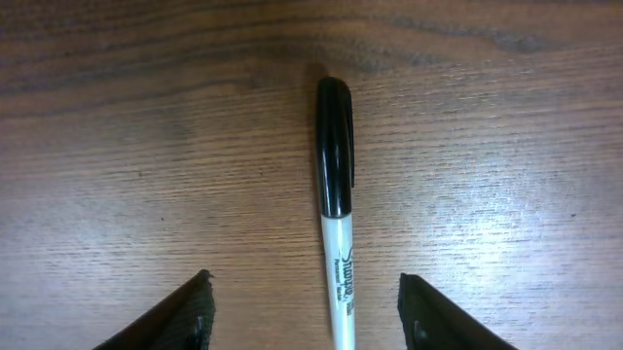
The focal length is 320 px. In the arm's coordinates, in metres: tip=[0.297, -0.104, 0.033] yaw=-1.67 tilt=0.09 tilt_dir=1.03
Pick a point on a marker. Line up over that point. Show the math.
Marker: at (333, 195)
Spot straight below the gripper: (317, 214)
Offset right in the picture ≈ 0.006 m
Offset up in the picture ≈ 0.018 m
Picture right, in the arm's axes = (cos(yaw), sin(yaw)) = (cos(-1.67), sin(-1.67)) = (-0.099, -0.995)
Picture up, in the arm's axes = (-sin(yaw), cos(yaw)) = (0.995, -0.099)
Move = offset right × picture right + offset up × picture up = 0.006 × (-0.099, -0.995) + 0.018 × (0.995, -0.099) = (0.017, -0.008) m
Target = tip + move = (0.297, -0.104) + (0.017, -0.008) = (0.314, -0.112) m
Length of the move = √(0.017² + (-0.008)²) = 0.019 m
Already lined up (within 0.02 m)? 0.019 < 0.02, so yes
